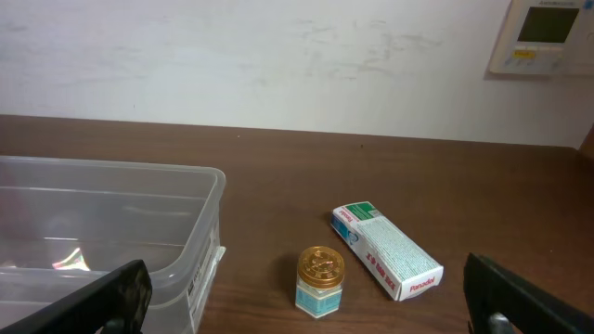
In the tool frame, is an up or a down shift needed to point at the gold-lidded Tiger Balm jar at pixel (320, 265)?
down

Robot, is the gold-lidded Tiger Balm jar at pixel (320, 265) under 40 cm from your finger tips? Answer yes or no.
yes

